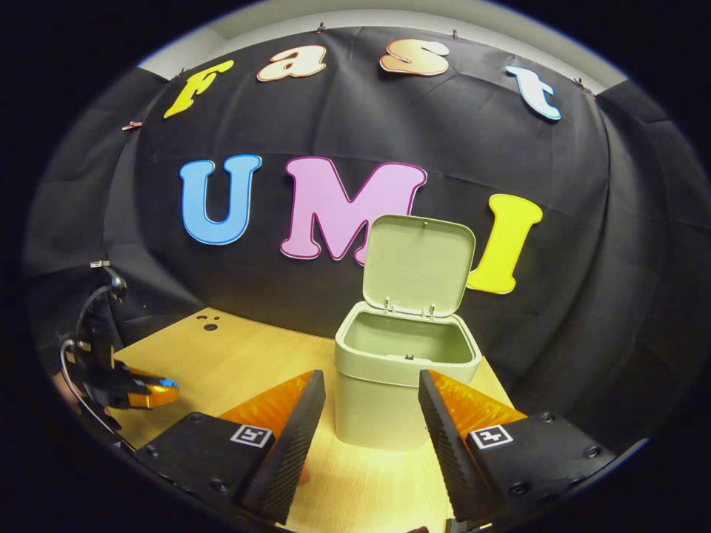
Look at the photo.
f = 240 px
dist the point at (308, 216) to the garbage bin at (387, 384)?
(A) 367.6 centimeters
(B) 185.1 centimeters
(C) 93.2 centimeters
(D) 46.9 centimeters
D
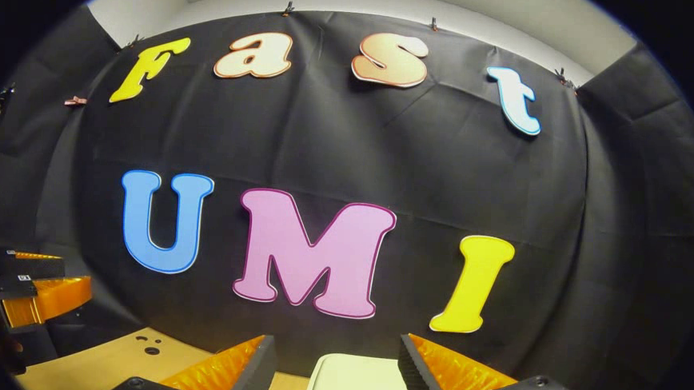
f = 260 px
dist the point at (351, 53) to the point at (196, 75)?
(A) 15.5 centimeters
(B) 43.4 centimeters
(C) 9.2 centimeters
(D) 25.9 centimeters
B
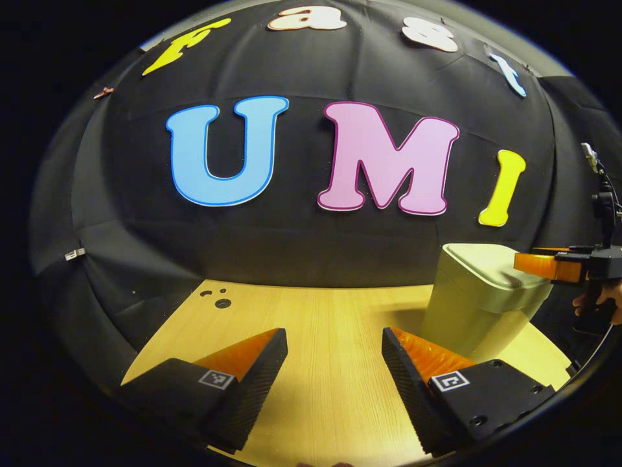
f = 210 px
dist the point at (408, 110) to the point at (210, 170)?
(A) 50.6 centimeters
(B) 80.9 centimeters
A
